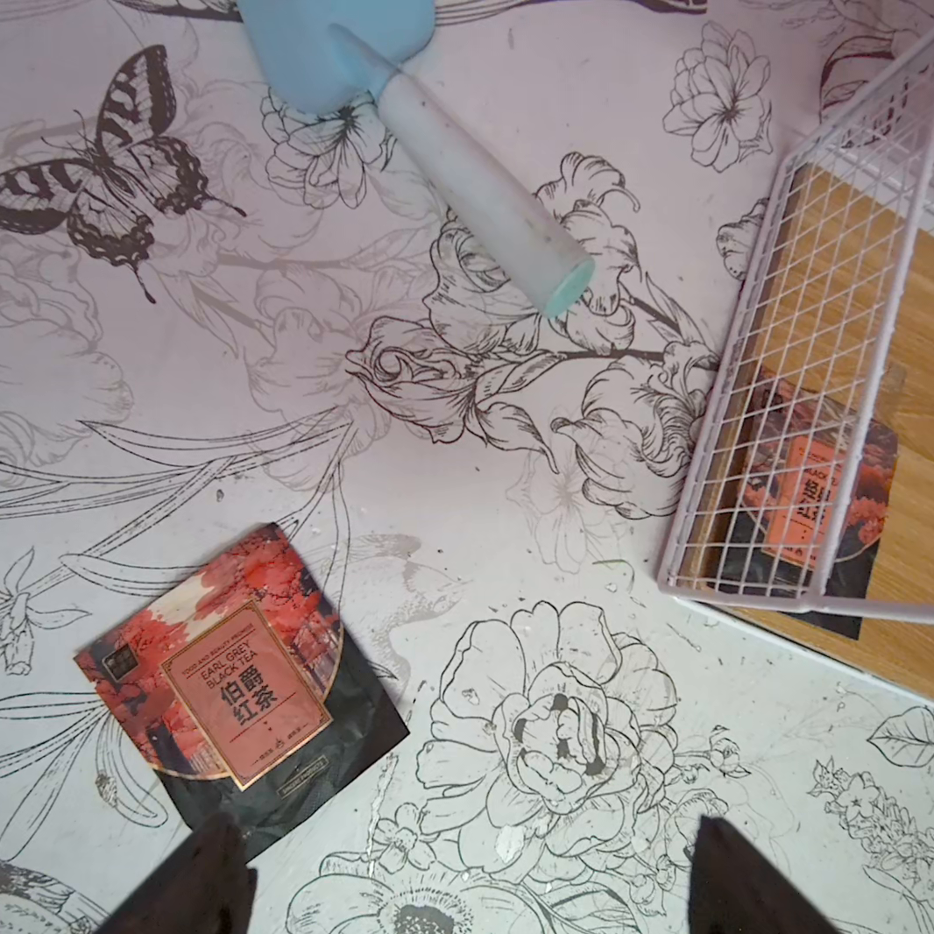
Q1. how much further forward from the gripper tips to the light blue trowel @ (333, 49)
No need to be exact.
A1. 21cm

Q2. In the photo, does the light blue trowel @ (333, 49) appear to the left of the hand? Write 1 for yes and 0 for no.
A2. 1

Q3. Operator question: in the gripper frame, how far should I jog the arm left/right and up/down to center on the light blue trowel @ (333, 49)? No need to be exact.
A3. 5cm left / 14cm up

